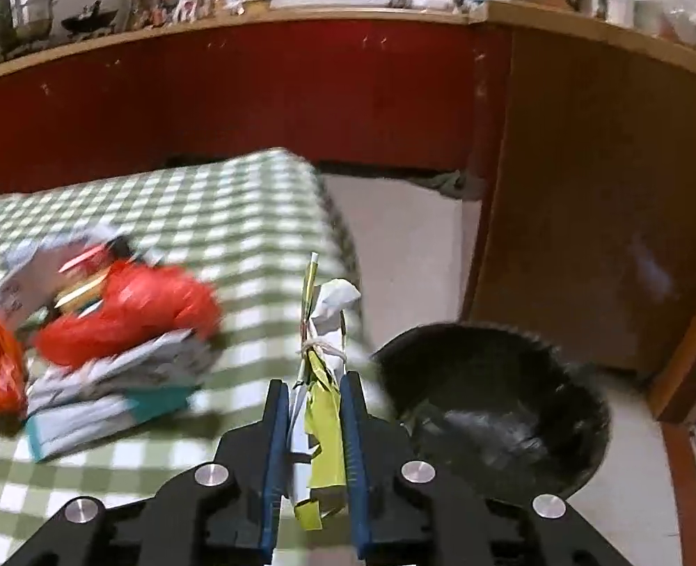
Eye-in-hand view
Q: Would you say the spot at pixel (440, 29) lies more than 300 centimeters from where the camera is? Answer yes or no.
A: No
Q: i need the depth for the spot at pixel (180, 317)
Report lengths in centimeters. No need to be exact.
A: Around 20 centimeters
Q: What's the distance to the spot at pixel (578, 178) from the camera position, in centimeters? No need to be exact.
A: Around 66 centimeters
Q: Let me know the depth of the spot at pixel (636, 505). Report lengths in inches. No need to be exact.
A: Around 25 inches
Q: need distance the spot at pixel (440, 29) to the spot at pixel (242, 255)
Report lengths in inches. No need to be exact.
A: Around 63 inches
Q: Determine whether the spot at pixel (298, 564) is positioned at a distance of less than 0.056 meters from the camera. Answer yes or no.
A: No
